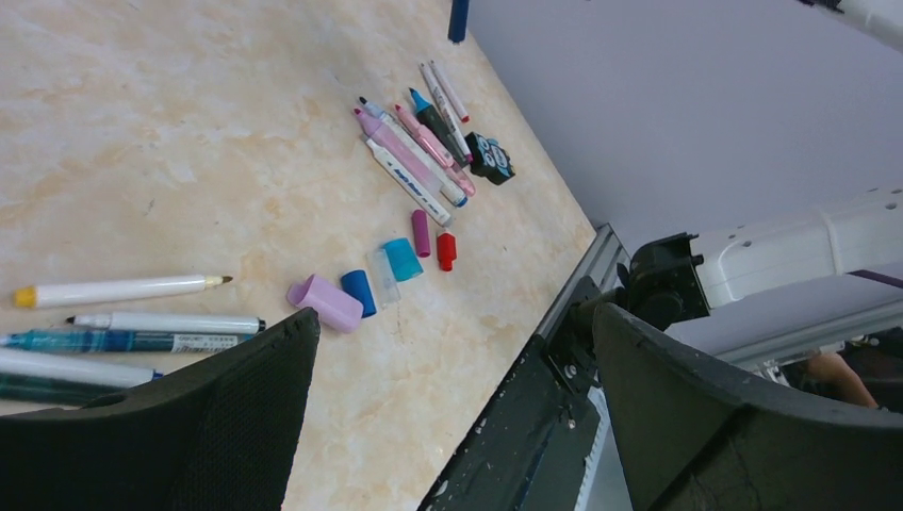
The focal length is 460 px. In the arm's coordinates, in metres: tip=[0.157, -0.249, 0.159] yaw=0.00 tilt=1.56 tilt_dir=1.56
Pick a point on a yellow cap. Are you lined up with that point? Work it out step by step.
Yellow cap: at (27, 295)
Going straight down, the gripper lands at: (252, 428)
Gap right in the image ≈ -0.108 m
Gap up in the image ≈ 0.025 m
Image right, in the arm's axes = (cos(yaw), sin(yaw)) = (cos(0.00), sin(0.00)) = (1.000, 0.000)
Image up, in the arm's axes = (-sin(yaw), cos(yaw)) = (0.000, 1.000)
Move = gap right × image right + gap up × image up = -0.108 × (1.000, 0.000) + 0.025 × (0.000, 1.000) = (-0.108, 0.025) m
New position = tip + move = (0.157, -0.249) + (-0.108, 0.025) = (0.049, -0.224) m
Length of the move = √((-0.108)² + 0.025²) = 0.111 m
Lined up (within 0.02 m)? 0.111 ≥ 0.02, so no
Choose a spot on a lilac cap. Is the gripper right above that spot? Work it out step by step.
Lilac cap: at (317, 295)
Going straight down, the gripper lands at: (252, 428)
Gap right in the image ≈ 0.009 m
Gap up in the image ≈ 0.076 m
Image right, in the arm's axes = (cos(yaw), sin(yaw)) = (cos(0.00), sin(0.00)) = (1.000, 0.000)
Image up, in the arm's axes = (-sin(yaw), cos(yaw)) = (0.000, 1.000)
Move = gap right × image right + gap up × image up = 0.009 × (1.000, 0.000) + 0.076 × (0.000, 1.000) = (0.009, 0.076) m
New position = tip + move = (0.157, -0.249) + (0.009, 0.076) = (0.166, -0.173) m
Length of the move = √(0.009² + 0.076²) = 0.077 m
Lined up (within 0.02 m)? 0.077 ≥ 0.02, so no
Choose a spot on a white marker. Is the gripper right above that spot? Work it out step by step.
White marker: at (140, 322)
Going straight down, the gripper lands at: (252, 428)
Gap right in the image ≈ -0.068 m
Gap up in the image ≈ 0.029 m
Image right, in the arm's axes = (cos(yaw), sin(yaw)) = (cos(0.00), sin(0.00)) = (1.000, 0.000)
Image up, in the arm's axes = (-sin(yaw), cos(yaw)) = (0.000, 1.000)
Move = gap right × image right + gap up × image up = -0.068 × (1.000, 0.000) + 0.029 × (0.000, 1.000) = (-0.068, 0.029) m
New position = tip + move = (0.157, -0.249) + (-0.068, 0.029) = (0.089, -0.220) m
Length of the move = √((-0.068)² + 0.029²) = 0.074 m
Lined up (within 0.02 m)? 0.074 ≥ 0.02, so no
